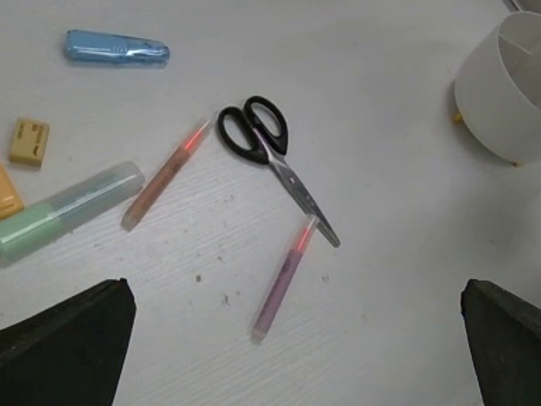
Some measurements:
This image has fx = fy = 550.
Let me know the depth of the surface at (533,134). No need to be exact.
The camera is 53 centimeters from the surface at (533,134).
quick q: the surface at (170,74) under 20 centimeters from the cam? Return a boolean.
False
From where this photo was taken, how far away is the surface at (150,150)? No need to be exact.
The depth is 47 centimeters.
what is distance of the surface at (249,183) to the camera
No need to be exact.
Its depth is about 48 centimeters.
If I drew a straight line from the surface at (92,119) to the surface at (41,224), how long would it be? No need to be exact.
About 11 centimeters apart.
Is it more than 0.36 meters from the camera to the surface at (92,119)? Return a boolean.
True
